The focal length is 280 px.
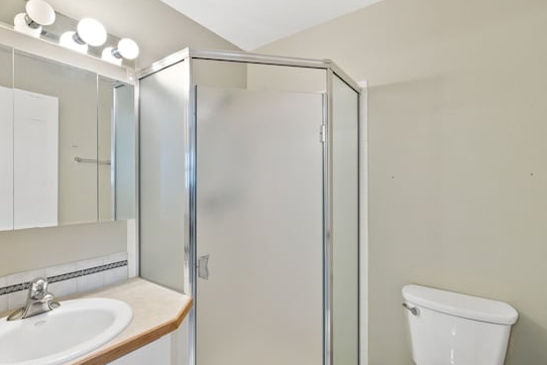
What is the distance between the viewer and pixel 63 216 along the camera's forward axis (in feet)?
4.26

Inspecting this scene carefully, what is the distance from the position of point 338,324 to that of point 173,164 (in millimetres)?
1190

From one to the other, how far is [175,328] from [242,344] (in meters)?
0.44

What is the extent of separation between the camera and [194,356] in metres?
1.26

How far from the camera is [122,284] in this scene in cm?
144

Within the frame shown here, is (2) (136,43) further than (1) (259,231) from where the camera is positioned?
Yes

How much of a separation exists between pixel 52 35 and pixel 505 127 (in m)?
2.12

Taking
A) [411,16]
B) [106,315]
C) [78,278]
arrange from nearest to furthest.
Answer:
[106,315]
[78,278]
[411,16]

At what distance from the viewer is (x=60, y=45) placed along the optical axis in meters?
1.32

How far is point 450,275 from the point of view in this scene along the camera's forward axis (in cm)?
140

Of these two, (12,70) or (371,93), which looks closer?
(12,70)

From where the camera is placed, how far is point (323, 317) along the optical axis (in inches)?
54.2

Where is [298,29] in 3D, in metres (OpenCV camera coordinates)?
(0.18, -1.09, 2.03)

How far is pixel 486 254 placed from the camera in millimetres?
1314

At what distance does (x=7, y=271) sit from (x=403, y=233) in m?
1.87

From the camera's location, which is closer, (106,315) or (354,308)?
(106,315)

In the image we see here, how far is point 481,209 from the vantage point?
4.37ft

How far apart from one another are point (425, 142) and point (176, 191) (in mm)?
1342

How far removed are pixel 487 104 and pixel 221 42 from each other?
5.85 feet

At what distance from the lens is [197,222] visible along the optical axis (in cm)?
129

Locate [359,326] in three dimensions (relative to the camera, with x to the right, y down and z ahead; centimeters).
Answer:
(55, 91, 168)

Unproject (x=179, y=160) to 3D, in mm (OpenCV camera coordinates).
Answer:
(-437, -99, 1327)

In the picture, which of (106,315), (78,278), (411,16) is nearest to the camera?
(106,315)
